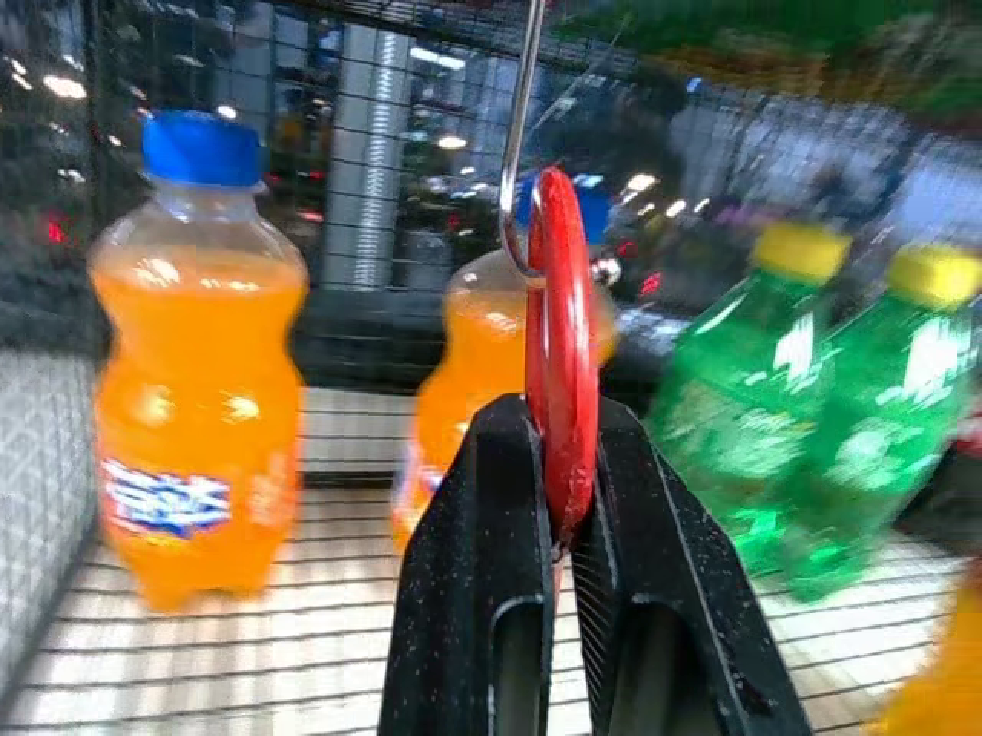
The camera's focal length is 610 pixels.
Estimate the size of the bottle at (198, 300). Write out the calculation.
True span ≈ 15.4 cm
Endpoints: (191, 113), (210, 588)
Span in pixels = √((210 − 191)² + (588 − 113)²) = 475 px
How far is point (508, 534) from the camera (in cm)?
6.3
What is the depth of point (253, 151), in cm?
18.4
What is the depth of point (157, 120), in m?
0.169
